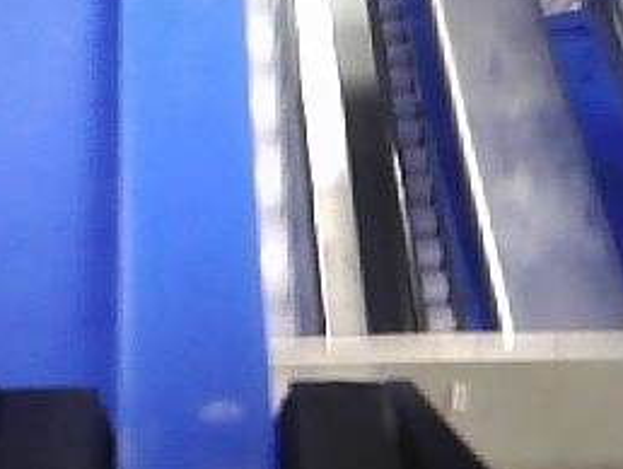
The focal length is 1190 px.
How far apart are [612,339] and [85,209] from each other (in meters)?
0.147

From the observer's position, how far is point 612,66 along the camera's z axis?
0.458 meters

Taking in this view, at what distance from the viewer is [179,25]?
0.153 metres

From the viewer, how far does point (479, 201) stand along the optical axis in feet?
1.237

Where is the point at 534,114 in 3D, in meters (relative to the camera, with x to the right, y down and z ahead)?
(0.073, -0.040, 0.399)

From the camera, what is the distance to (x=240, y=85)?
0.483 ft

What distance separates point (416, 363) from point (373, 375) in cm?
1.4

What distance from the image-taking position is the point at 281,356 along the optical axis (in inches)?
12.42

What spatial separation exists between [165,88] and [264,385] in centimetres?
4.6

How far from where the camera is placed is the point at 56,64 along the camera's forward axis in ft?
1.065

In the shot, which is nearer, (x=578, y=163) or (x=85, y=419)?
(x=85, y=419)

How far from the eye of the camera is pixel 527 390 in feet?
1.093

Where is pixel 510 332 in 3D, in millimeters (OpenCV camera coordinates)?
(55, 27, 347)

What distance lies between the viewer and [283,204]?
1.423ft

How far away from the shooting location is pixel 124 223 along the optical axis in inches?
5.24

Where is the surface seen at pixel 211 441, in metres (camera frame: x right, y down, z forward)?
(-0.009, 0.019, 0.109)

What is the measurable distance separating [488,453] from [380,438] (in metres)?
0.239

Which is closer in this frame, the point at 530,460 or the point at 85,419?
the point at 85,419

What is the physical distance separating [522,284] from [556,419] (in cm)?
4.3

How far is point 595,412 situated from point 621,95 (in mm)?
151
